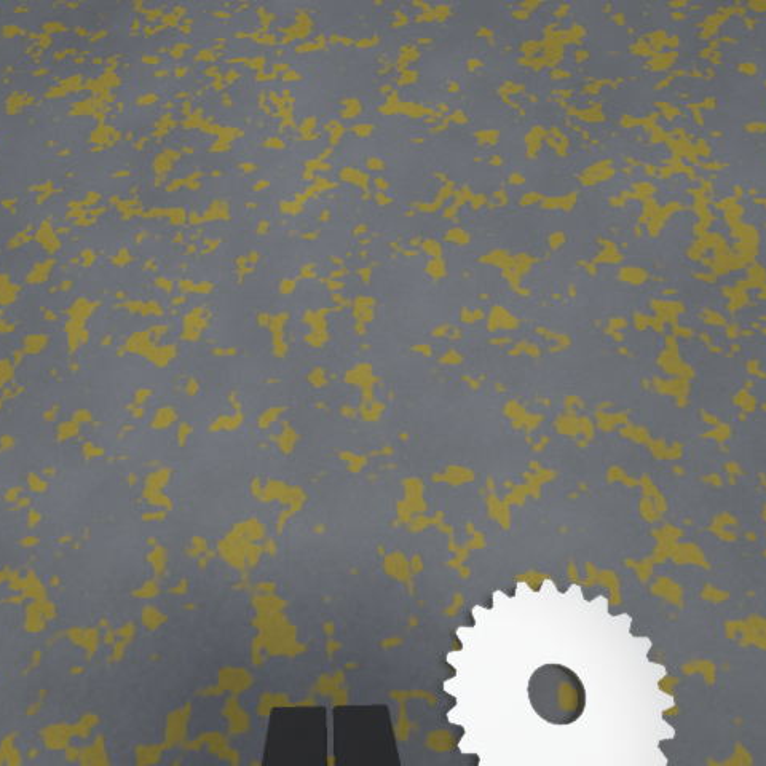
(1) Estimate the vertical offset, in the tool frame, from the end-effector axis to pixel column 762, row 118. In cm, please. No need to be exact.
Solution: Up by 11 cm.
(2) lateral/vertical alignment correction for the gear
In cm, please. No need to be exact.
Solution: Right by 5 cm, up by 0 cm.
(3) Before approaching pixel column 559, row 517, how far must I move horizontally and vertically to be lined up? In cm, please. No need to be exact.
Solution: Right by 5 cm, up by 2 cm.
